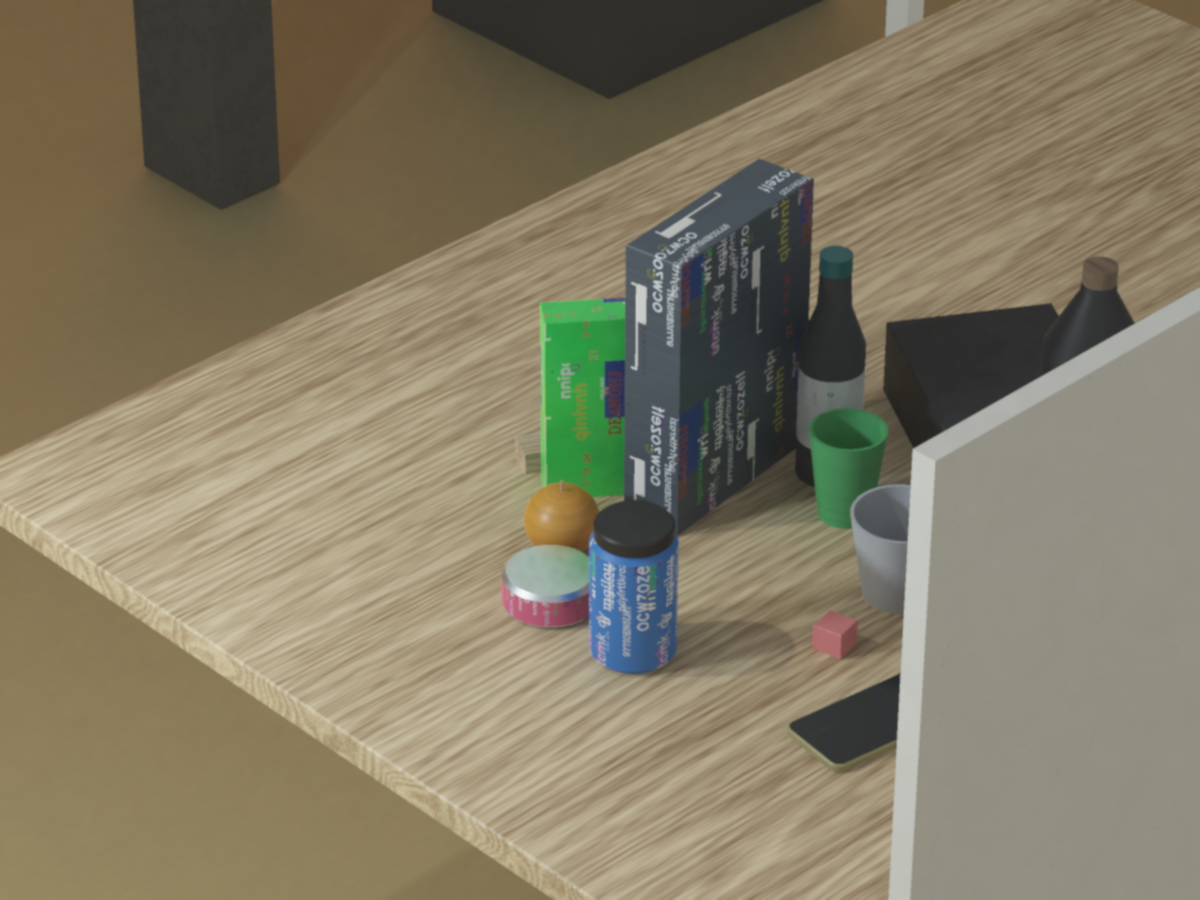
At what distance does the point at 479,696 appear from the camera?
3416mm

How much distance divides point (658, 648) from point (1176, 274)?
84.4cm

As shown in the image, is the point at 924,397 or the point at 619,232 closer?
the point at 924,397

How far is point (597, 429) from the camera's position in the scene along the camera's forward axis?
362.6 cm

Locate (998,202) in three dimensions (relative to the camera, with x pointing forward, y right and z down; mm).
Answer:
(4115, 406, -252)

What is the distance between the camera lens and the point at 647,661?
343.1 centimetres

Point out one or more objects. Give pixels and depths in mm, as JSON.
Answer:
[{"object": "box", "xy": [583, 394], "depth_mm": 3604}]

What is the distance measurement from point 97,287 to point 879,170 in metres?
1.50

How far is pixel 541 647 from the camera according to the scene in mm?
3474

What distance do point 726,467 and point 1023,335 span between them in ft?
1.07

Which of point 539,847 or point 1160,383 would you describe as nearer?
point 1160,383

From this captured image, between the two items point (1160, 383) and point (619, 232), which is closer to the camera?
point (1160, 383)

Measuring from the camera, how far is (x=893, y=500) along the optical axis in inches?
139.23

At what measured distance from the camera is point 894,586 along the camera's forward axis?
11.464 feet

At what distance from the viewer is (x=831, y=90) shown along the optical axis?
4.31m

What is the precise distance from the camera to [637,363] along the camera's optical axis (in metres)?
3.55

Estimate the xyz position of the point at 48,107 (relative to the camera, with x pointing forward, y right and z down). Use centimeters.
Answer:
(573.5, -78.3, -48.6)

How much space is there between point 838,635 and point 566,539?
26.7 centimetres
